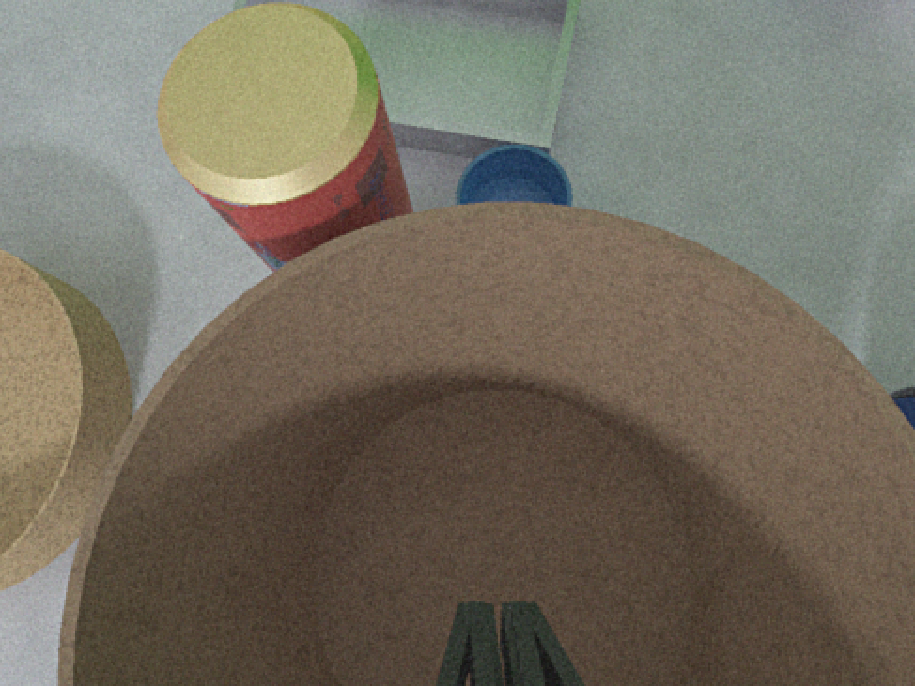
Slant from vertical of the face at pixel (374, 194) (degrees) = 0
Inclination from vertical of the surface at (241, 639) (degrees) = 13
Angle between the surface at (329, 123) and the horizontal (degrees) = 0
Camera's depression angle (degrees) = 77
